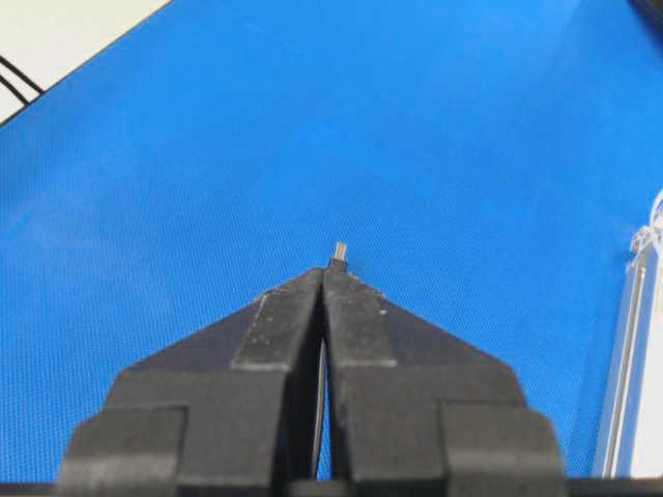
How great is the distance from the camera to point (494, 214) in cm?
33.1

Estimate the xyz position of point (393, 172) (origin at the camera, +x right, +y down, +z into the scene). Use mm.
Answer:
(33, -42, 335)

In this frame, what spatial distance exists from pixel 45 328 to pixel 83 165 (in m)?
0.084

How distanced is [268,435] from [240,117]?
0.271 meters

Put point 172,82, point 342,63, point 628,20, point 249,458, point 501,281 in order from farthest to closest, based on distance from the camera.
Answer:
point 628,20, point 342,63, point 172,82, point 501,281, point 249,458

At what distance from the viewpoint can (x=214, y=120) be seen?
0.329m

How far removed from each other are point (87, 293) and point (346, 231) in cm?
11.3

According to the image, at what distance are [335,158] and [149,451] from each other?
0.865ft

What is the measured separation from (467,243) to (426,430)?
24.3cm

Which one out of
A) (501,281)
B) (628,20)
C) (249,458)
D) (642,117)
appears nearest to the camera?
(249,458)

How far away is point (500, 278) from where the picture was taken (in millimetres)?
305

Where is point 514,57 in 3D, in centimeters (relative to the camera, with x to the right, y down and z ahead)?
(11.9, -12.8, 42.9)

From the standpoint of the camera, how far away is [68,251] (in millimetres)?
263

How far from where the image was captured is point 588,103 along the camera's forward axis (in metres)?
0.414

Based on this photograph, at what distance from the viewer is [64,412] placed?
0.223m

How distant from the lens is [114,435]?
79mm

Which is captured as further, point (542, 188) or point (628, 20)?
point (628, 20)

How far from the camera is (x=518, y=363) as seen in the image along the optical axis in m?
0.277

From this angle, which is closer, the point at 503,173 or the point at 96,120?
the point at 96,120

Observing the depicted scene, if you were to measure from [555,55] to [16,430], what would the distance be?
1.265ft

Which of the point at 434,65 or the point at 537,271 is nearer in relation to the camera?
the point at 537,271

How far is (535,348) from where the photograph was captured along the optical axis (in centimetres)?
28.4

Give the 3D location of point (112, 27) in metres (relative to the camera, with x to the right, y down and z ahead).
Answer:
(-0.115, -0.124, 0.361)
